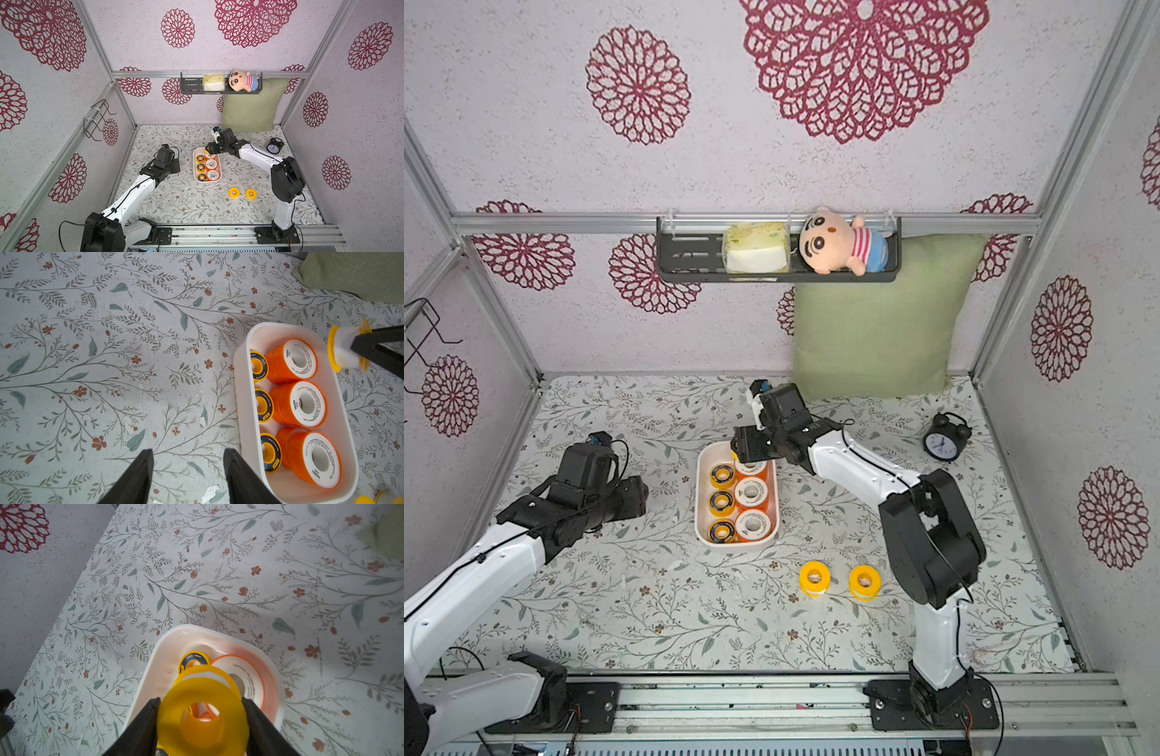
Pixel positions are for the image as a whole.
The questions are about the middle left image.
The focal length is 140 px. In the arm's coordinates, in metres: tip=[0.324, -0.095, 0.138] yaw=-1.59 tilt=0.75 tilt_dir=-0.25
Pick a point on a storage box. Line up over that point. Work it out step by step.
Storage box: pixel (240, 405)
Spot straight below the gripper: (175, 433)
Offset right in the picture ≈ 0.103 m
Offset up in the picture ≈ 0.041 m
Picture right, in the arm's axes = (cos(yaw), sin(yaw)) = (cos(-1.59), sin(-1.59)) = (-0.019, -1.000)
Picture up, in the arm's axes = (-sin(yaw), cos(yaw)) = (1.000, -0.019)
Move = offset right × picture right + offset up × picture up = 0.103 × (-0.019, -1.000) + 0.041 × (1.000, -0.019) = (0.039, -0.104) m
Goal = tip + move = (0.324, -0.095) + (0.039, -0.104) = (0.363, -0.199) m
Length of the move = √(0.039² + (-0.104)²) = 0.111 m
Lined up before moving (within 0.02 m)? 0.111 ≥ 0.02, so no
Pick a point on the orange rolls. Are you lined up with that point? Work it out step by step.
Orange rolls: pixel (305, 402)
Spot straight below the gripper: (175, 433)
Offset right in the picture ≈ 0.222 m
Offset up in the picture ≈ 0.045 m
Picture right, in the arm's axes = (cos(yaw), sin(yaw)) = (cos(-1.59), sin(-1.59)) = (-0.019, -1.000)
Picture up, in the arm's axes = (-sin(yaw), cos(yaw)) = (1.000, -0.019)
Move = offset right × picture right + offset up × picture up = 0.222 × (-0.019, -1.000) + 0.045 × (1.000, -0.019) = (0.041, -0.223) m
Goal = tip + move = (0.324, -0.095) + (0.041, -0.223) = (0.365, -0.318) m
Length of the move = √(0.041² + (-0.223)²) = 0.227 m
Lined up (within 0.02 m)? 0.227 ≥ 0.02, so no
